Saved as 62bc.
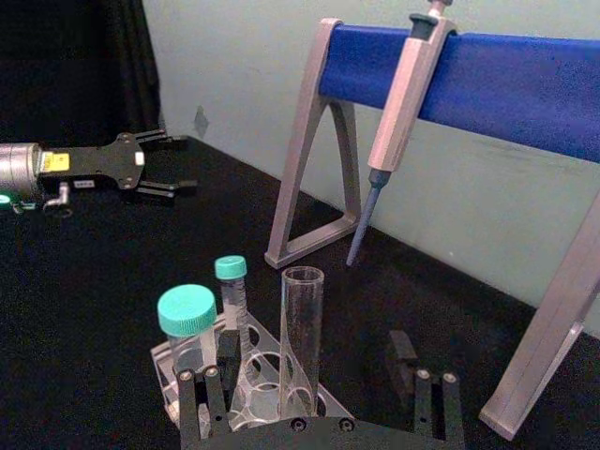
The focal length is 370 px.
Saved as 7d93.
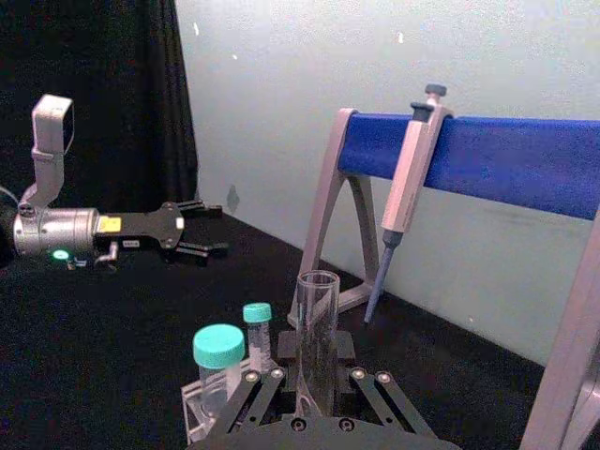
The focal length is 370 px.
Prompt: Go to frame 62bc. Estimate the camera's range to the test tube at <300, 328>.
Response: 0.158 m.

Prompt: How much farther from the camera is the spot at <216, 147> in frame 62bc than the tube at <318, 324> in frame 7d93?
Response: 0.694 m.

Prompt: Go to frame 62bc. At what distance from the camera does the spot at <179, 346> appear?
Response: 0.225 m.

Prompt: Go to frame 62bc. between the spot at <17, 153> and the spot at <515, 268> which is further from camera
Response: The spot at <515, 268>.

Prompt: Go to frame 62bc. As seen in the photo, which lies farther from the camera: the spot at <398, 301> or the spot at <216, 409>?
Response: The spot at <398, 301>.

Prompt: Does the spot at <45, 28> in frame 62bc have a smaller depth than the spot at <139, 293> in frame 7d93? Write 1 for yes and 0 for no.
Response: 0

